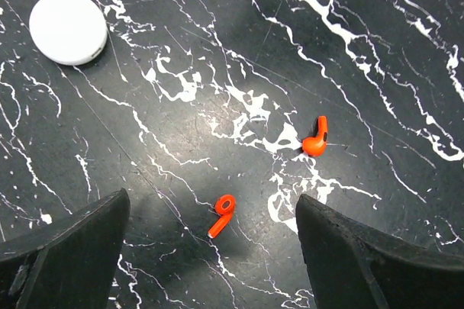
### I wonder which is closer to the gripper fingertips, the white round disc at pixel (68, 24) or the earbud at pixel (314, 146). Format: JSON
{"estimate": "earbud"}

